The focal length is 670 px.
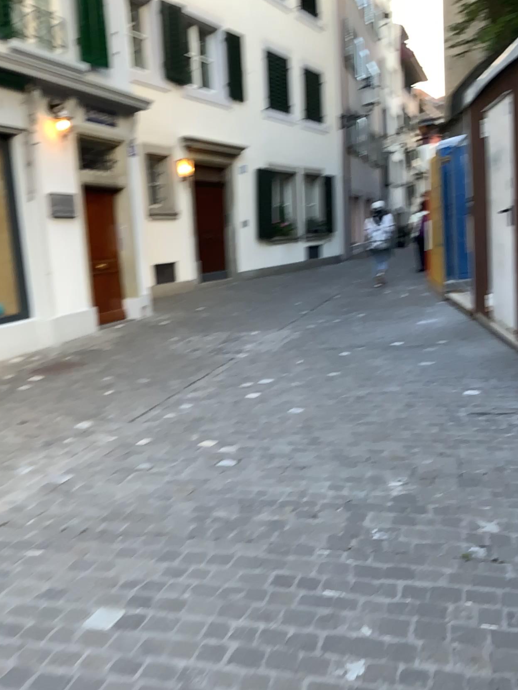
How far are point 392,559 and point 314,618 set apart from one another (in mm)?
459

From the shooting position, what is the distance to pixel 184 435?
4.22 m

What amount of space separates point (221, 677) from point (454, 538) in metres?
1.12

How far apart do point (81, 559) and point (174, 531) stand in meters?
0.40

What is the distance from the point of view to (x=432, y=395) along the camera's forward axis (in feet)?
15.1

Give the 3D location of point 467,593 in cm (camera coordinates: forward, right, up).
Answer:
(219, 68, -82)

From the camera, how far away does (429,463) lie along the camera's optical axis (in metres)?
3.38

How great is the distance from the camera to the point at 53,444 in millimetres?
4185

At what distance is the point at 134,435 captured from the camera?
4.29 m

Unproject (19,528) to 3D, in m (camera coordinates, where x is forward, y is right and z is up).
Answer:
(3.00, -1.08, -0.83)

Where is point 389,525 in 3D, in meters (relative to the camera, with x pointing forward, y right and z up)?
(2.73, 0.53, -0.74)

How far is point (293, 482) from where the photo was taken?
130 inches

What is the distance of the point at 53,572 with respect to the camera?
258 centimetres

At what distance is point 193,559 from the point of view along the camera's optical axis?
2.59m

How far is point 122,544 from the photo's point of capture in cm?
277
